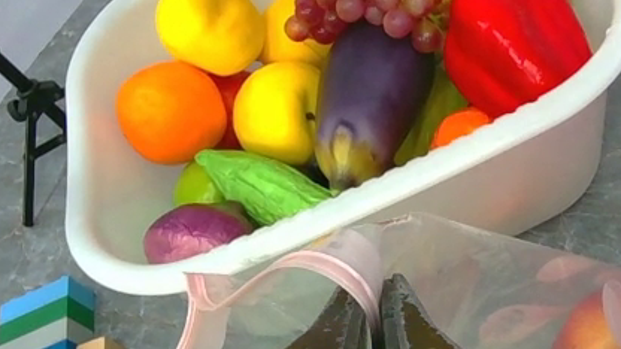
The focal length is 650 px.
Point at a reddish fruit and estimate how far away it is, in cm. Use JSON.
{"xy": [227, 84], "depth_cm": 46.9}
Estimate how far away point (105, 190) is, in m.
0.406
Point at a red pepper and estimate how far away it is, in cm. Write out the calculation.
Position in the image: (517, 46)
Edge pixels: (447, 69), (571, 7)
Size in pixels = √((571 - 447)² + (69 - 7)²) = 139 px
Physical size ≈ 7.6 cm
Distance from the camera = focal length · physical size / size in pixels = 650 · 7.6 / 139 = 35.5 cm
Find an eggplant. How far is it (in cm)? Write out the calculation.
Position in the image: (376, 76)
Edge pixels: (320, 93), (410, 129)
Size in pixels = √((410 - 320)² + (129 - 93)²) = 97 px
Physical size ≈ 6.1 cm
Distance from the camera = focal length · physical size / size in pixels = 650 · 6.1 / 97 = 40.9 cm
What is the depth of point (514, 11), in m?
0.347
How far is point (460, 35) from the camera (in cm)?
36.4
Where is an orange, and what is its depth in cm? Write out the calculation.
Position in the image: (170, 108)
Edge pixels: (124, 136), (216, 90)
Size in pixels = √((216 - 124)² + (136 - 90)²) = 103 px
Physical size ≈ 7.1 cm
Distance from the camera = focal length · physical size / size in pixels = 650 · 7.1 / 103 = 44.8 cm
